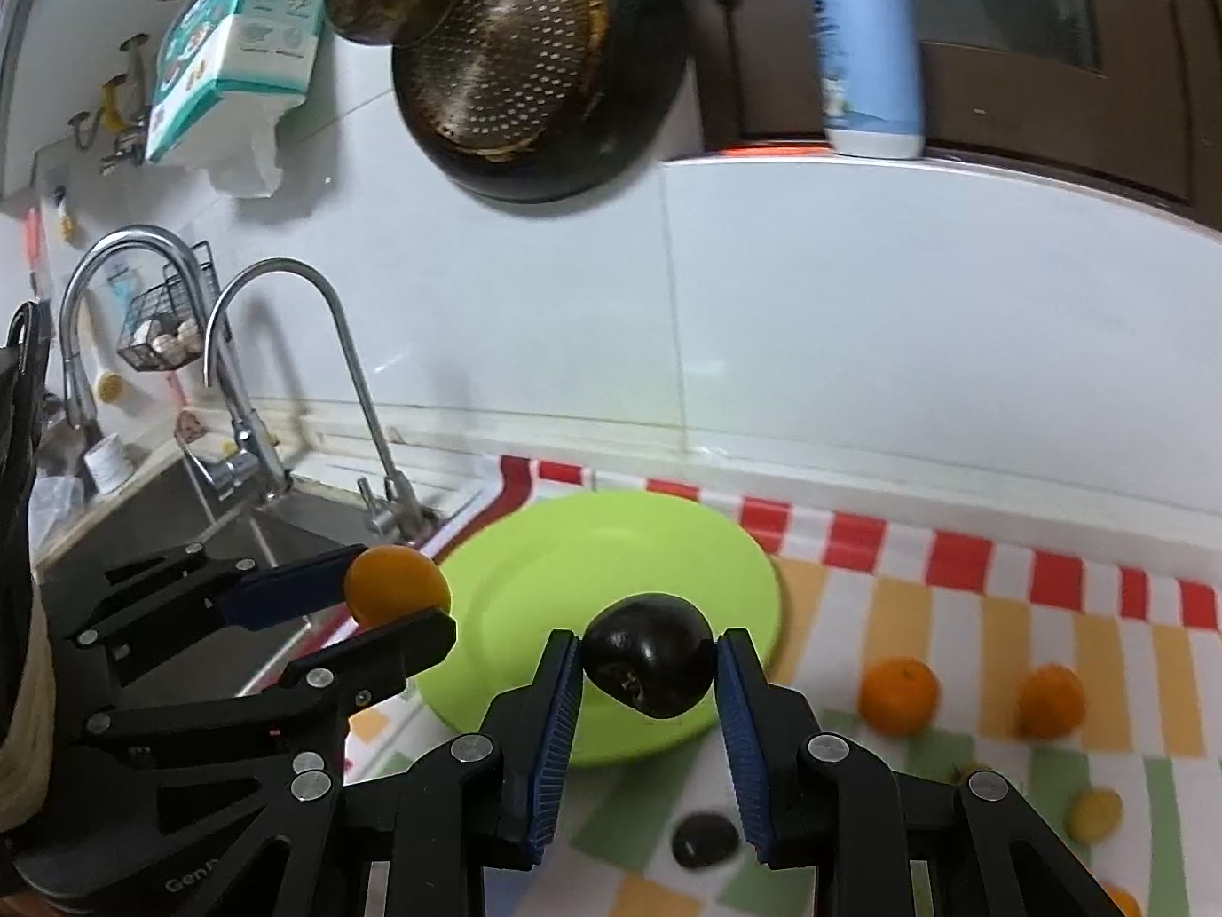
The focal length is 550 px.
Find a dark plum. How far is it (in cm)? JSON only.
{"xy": [651, 656], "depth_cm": 11.1}
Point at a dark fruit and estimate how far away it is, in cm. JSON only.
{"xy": [705, 840], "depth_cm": 18.7}
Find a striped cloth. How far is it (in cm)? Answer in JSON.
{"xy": [1084, 598], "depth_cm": 27.3}
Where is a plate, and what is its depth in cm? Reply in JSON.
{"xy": [552, 563], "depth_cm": 36.3}
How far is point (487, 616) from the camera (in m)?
0.33
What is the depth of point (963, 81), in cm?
23.0
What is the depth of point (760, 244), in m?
0.29
